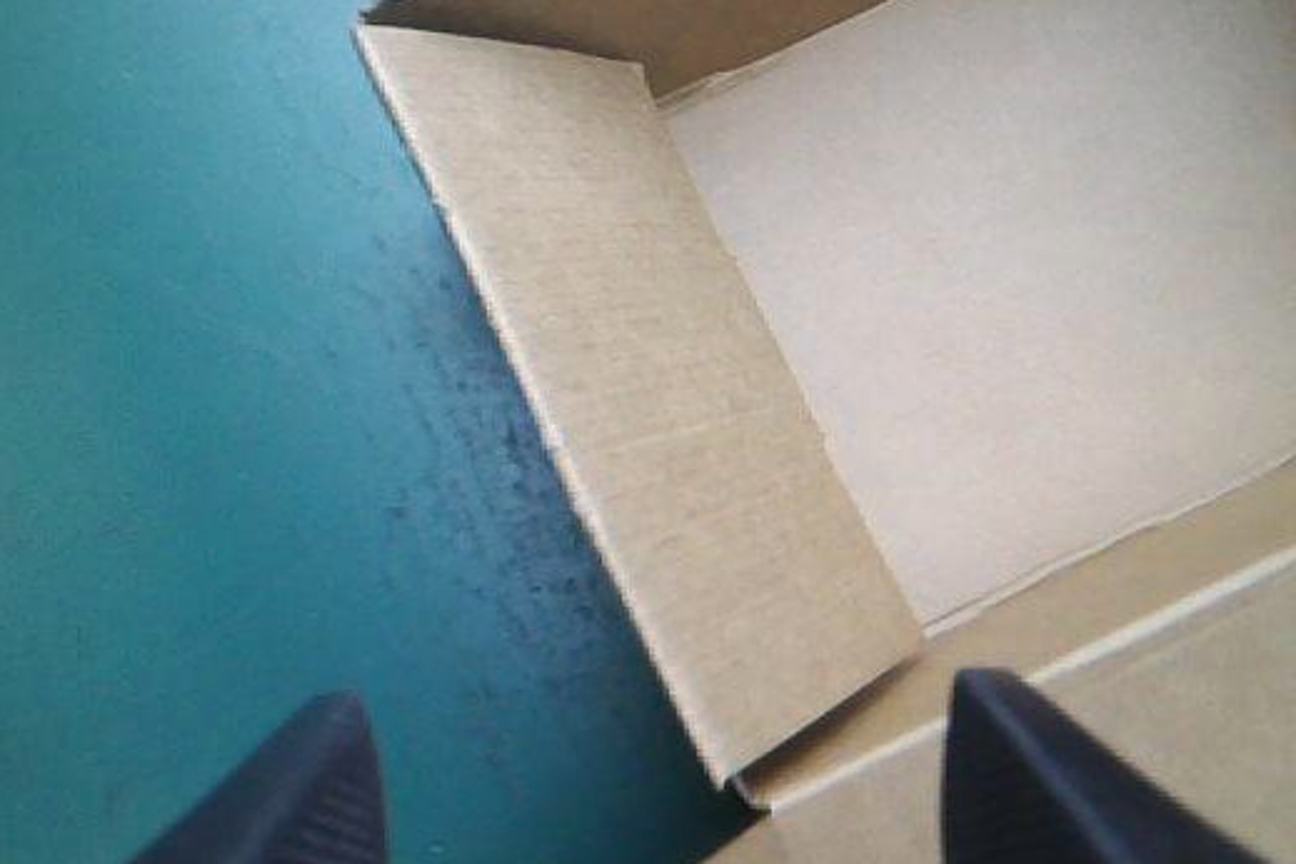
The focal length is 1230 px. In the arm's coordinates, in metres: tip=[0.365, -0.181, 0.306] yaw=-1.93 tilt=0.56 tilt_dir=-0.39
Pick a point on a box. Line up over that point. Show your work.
Box: pixel (965, 283)
Going straight down, the gripper lands at: (644, 721)
Offset right in the image ≈ 0.100 m
Offset up in the image ≈ 0.126 m
Image right, in the arm's axes = (cos(yaw), sin(yaw)) = (cos(-1.93), sin(-1.93)) = (-0.352, -0.936)
Image up, in the arm's axes = (-sin(yaw), cos(yaw)) = (0.936, -0.352)
Move = offset right · image right + offset up · image up = 0.100 · (-0.352, -0.936) + 0.126 · (0.936, -0.352) = (0.083, -0.138) m
New position = tip + move = (0.365, -0.181) + (0.083, -0.138) = (0.448, -0.319) m
Distance to move = √(0.083² + (-0.138)²) = 0.161 m
Lined up before moving (within 0.02 m)? 0.161 ≥ 0.02, so no
